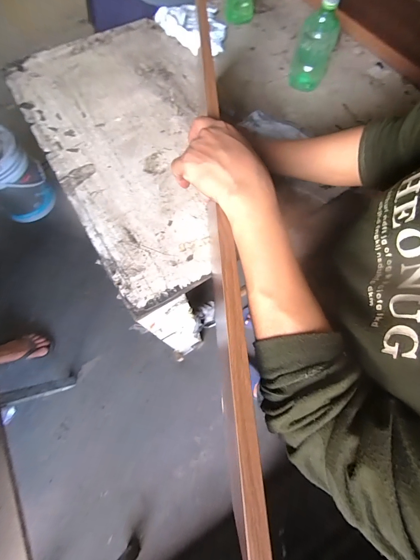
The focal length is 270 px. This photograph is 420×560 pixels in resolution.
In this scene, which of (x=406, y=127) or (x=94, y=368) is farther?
(x=94, y=368)

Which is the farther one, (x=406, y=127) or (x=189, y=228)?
(x=189, y=228)

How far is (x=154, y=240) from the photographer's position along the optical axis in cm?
53.6

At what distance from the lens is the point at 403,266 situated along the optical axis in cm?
21.0

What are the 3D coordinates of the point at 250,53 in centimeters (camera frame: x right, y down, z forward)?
(11.5, -64.1, 72.7)

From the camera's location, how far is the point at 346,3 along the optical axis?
0.729 metres

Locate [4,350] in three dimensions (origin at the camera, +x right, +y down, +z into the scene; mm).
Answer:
(-870, 292, 1229)

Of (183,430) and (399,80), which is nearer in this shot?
(399,80)

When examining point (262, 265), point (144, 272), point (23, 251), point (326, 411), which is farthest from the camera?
point (23, 251)

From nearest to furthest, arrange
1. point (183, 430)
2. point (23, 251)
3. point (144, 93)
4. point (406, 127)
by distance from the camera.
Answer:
point (406, 127), point (144, 93), point (183, 430), point (23, 251)

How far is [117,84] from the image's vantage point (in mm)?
680

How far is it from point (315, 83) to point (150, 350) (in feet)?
3.786

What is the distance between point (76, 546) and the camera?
104.1cm

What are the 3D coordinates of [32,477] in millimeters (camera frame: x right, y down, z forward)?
(-674, 745, 1139)

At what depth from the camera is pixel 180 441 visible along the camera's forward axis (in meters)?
1.166

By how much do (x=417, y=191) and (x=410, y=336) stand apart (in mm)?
110

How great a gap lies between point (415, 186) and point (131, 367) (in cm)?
124.2

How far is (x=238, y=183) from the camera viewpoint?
0.238 m

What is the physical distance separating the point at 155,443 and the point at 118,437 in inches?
6.12

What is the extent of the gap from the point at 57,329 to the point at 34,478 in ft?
1.850

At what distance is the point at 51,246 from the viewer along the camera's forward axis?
145.4 cm

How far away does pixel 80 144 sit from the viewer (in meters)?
0.615

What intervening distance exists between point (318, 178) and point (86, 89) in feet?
2.083
